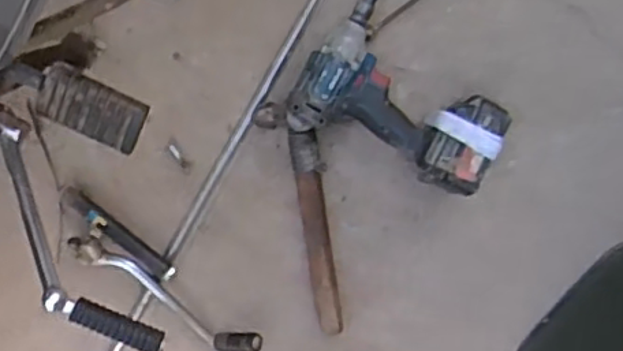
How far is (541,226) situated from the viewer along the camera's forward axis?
1.055 meters

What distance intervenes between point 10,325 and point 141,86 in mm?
389

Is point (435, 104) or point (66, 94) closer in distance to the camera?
point (66, 94)

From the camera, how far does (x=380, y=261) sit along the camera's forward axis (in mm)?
1053

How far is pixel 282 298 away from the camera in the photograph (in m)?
1.057

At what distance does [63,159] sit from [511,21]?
0.614 m

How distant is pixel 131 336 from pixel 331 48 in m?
0.473

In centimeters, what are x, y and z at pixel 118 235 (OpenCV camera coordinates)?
(-25.5, 7.9, 104.5)

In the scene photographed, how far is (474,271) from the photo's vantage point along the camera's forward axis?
1.065 m

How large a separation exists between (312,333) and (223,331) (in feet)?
0.393

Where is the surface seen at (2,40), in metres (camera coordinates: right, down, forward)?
(-0.238, -0.104, 0.606)

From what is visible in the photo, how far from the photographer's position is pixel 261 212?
104.6 cm

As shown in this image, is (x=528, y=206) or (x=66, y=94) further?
(x=528, y=206)

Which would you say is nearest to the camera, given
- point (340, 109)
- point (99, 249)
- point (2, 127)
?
point (2, 127)

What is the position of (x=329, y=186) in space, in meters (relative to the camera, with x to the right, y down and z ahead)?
(0.024, 0.014, 1.030)

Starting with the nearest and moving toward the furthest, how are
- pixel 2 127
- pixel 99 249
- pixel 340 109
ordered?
pixel 2 127
pixel 340 109
pixel 99 249

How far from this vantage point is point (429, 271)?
3.482ft

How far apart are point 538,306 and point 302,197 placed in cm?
36.5

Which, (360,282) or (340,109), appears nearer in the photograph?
(340,109)

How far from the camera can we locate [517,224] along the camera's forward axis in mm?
1055

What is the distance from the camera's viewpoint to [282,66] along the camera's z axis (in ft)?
3.312

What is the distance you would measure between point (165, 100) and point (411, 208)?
357 mm

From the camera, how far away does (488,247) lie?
106.1 cm
